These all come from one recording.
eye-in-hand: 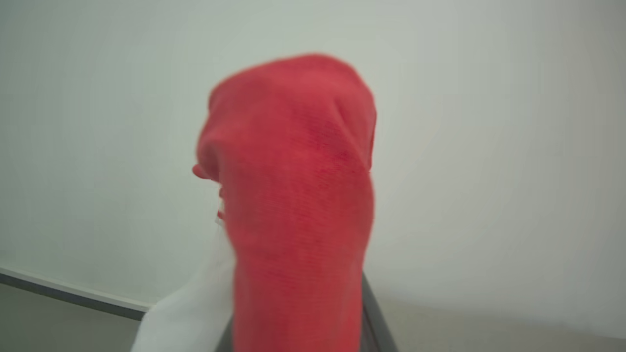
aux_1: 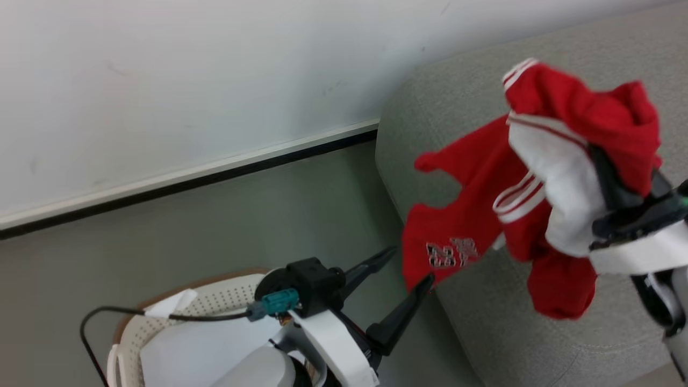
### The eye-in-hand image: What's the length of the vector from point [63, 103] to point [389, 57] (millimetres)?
roughly 755 mm

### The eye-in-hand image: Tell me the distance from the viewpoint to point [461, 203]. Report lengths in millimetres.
roughly 565 mm

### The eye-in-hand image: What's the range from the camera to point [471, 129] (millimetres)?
roughly 527 mm

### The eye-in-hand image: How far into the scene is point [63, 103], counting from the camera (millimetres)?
roughly 534 mm

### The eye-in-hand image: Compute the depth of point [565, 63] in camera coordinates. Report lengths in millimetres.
roughly 486 mm

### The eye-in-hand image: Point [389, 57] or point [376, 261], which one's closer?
point [389, 57]

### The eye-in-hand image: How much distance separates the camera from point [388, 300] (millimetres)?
roughly 630 mm

